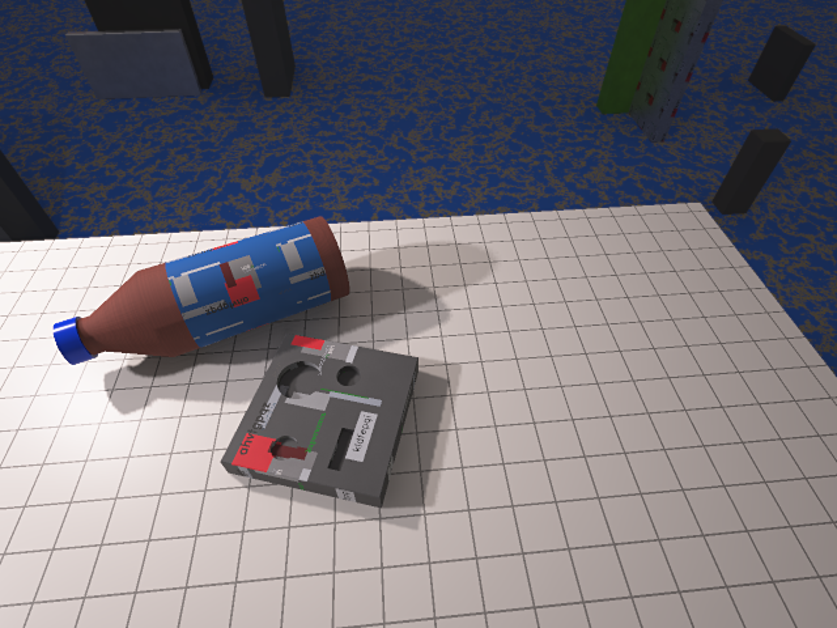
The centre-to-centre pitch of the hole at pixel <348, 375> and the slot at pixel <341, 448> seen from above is 5.2 cm.
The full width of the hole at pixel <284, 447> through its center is 1.6 cm.
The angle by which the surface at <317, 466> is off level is 0°.
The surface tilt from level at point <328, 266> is 58°.
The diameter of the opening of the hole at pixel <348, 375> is 1.6 cm.
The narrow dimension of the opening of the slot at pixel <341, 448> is 0.8 cm.
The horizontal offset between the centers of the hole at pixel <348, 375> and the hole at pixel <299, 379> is 3.3 cm.
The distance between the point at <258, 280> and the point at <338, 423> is 11.2 cm.
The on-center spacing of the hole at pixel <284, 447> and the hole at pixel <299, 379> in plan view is 4.8 cm.
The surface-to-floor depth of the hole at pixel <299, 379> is 0.6 cm.
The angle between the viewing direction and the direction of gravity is 41°.
